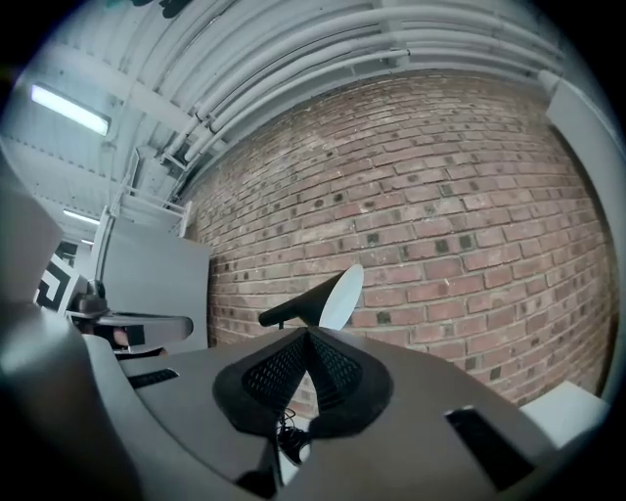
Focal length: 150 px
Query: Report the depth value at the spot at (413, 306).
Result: The camera sees the spot at (413, 306) at a depth of 0.353 meters.
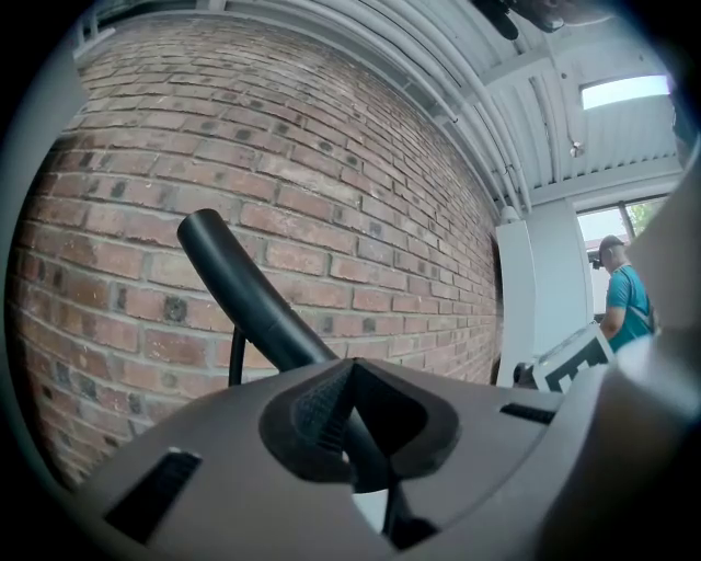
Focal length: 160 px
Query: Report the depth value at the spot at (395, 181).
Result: The camera sees the spot at (395, 181) at a depth of 0.479 meters.
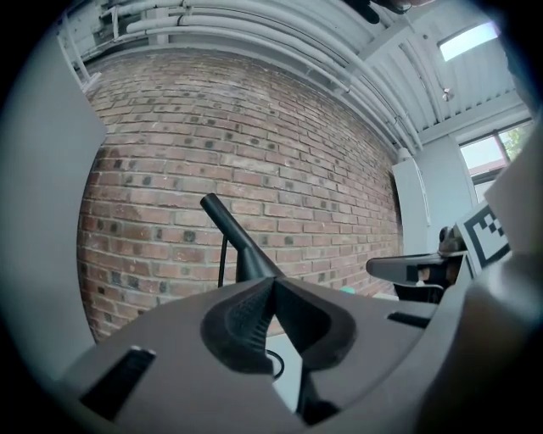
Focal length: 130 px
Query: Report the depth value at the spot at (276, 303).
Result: The camera sees the spot at (276, 303) at a depth of 0.096 meters.
